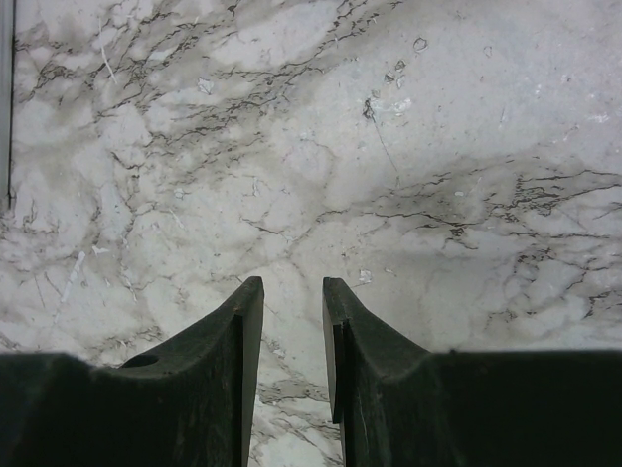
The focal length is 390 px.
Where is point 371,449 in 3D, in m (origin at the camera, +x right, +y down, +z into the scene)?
(0.010, 0.036, 0.065)

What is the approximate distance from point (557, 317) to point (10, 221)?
411mm

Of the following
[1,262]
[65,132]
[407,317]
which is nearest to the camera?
[407,317]

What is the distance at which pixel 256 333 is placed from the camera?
13.0cm

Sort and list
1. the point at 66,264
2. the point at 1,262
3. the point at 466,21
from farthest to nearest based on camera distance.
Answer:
the point at 1,262
the point at 66,264
the point at 466,21

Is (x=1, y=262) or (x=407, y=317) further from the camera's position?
(x=1, y=262)

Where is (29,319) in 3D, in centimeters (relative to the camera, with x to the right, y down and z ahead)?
(-26.3, 8.0, 36.0)

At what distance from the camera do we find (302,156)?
0.683 feet

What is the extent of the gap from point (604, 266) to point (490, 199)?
0.053 m

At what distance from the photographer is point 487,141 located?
0.557 feet

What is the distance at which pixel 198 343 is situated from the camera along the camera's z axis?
0.084 metres

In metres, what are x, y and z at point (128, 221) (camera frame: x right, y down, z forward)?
(-0.129, -0.009, 0.275)

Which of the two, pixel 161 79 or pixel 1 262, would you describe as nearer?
pixel 161 79

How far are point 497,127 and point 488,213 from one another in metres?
0.037

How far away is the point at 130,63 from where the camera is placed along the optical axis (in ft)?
0.799

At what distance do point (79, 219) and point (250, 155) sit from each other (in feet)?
0.542

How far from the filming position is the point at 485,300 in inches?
7.26

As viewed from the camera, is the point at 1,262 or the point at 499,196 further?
the point at 1,262

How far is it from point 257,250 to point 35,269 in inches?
9.27

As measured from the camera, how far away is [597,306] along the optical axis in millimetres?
165

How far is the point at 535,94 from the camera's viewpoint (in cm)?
15.9

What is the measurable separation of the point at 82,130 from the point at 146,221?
0.081 meters

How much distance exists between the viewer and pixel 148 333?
0.293 metres
